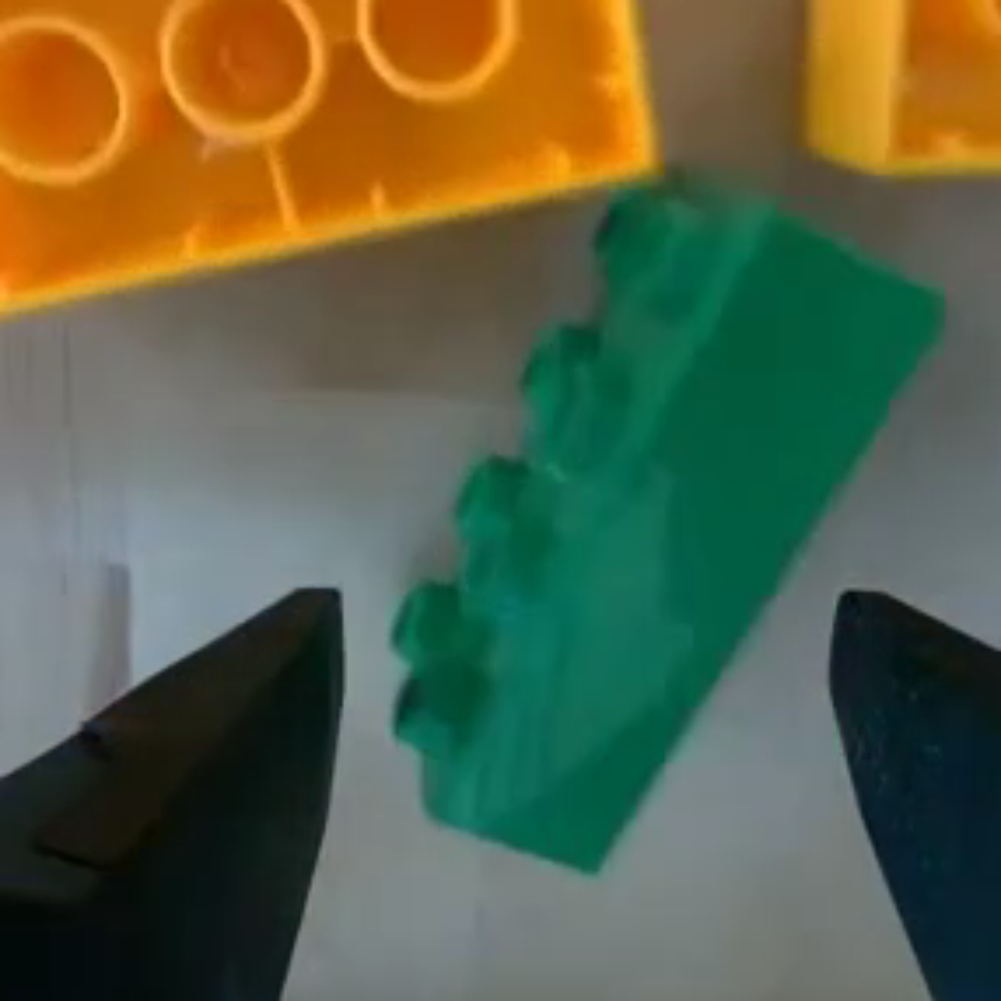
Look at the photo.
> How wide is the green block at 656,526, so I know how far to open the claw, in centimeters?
3.2 centimeters
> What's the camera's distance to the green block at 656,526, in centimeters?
10.3 centimeters
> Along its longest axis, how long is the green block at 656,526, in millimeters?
66 millimeters
